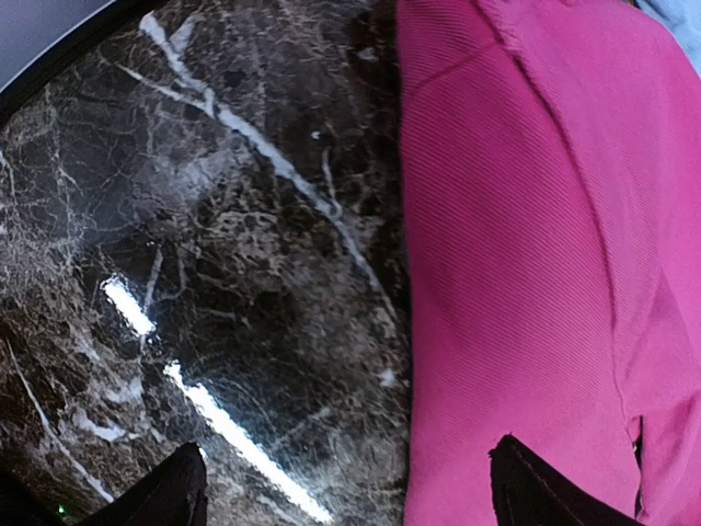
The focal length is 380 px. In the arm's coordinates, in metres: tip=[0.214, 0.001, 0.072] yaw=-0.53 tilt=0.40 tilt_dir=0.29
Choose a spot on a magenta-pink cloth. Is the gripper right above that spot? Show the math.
Magenta-pink cloth: pixel (551, 126)
Where the gripper would land: (308, 377)
Offset right in the image: about 0.071 m
Offset up in the image: about 0.095 m
Image right, in the arm's axes = (cos(yaw), sin(yaw)) = (cos(-0.53), sin(-0.53)) = (0.863, -0.506)
Image up, in the arm's axes = (-sin(yaw), cos(yaw)) = (0.506, 0.863)
Move = offset right * image right + offset up * image up = 0.071 * (0.863, -0.506) + 0.095 * (0.506, 0.863) = (0.109, 0.046) m
Target = tip + move = (0.214, 0.001) + (0.109, 0.046) = (0.323, 0.047) m
Distance to move = sqrt(0.109^2 + 0.046^2) = 0.118 m
Lined up (within 0.02 m)? 0.118 >= 0.02, so no
